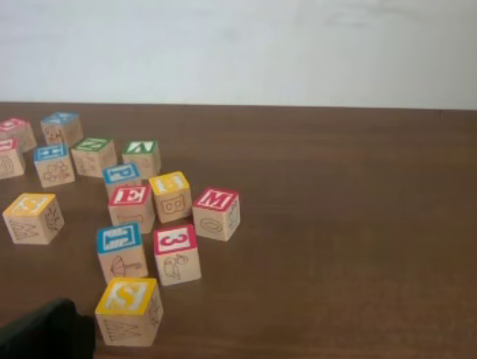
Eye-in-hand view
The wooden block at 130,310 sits 10.7 inches from the camera.
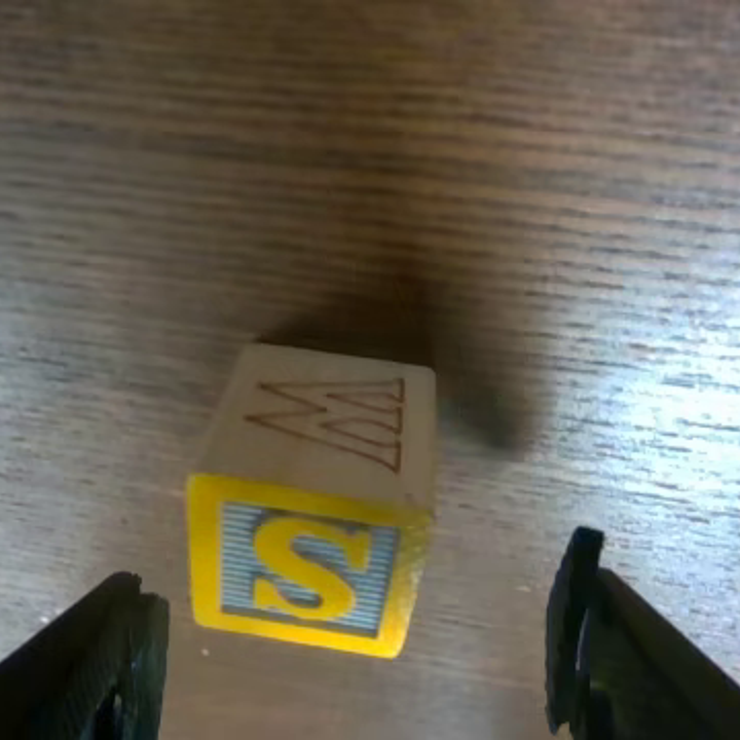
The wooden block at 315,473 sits 3.2 inches from the camera.
